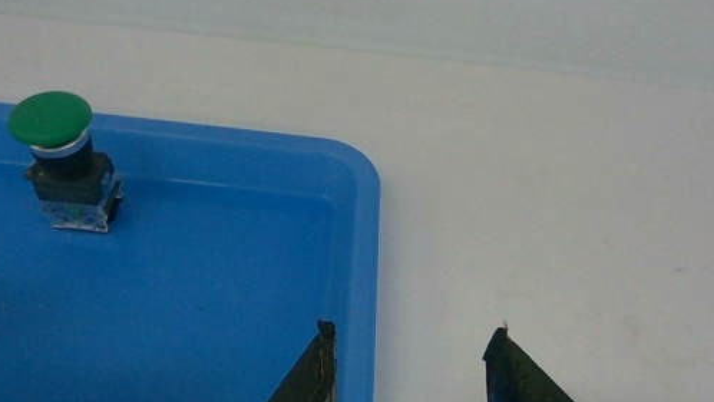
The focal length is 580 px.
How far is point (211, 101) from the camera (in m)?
0.416
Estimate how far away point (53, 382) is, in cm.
26.6
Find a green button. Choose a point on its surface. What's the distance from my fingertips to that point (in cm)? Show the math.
Where the fingertips would meet: at (408, 354), depth: about 10.1 cm
Green button: at (50, 119), depth: about 27.2 cm
Forward = object depth - fingertip depth = 27.2 - 10.1 = 17.1 cm
Right of the fingertips: about -15.4 cm
Down from the fingertips: about -7.2 cm
Distance = sqrt(forward^2 + right^2 + down^2) = sqrt(17.1^2 + (-15.4)^2 + (-7.2)^2) = 24.1 cm
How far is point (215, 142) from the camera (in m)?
0.341
